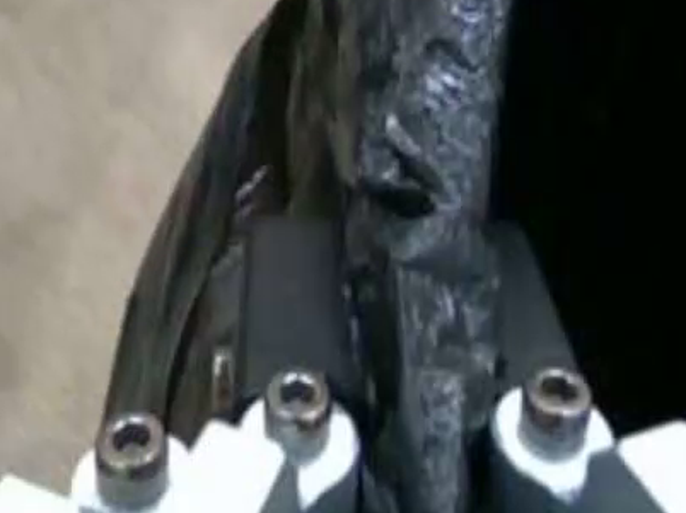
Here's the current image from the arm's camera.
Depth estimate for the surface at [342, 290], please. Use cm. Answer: 11.0 centimetres
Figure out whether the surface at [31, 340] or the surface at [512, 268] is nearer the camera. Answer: the surface at [512, 268]
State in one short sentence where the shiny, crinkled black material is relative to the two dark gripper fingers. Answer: The crinkled black material is between the two gripper fingers.
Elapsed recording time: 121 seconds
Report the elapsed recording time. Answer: 121 seconds
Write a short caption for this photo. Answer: Gripper fingers at crinkled black plastic
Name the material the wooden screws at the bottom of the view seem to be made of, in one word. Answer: Metal
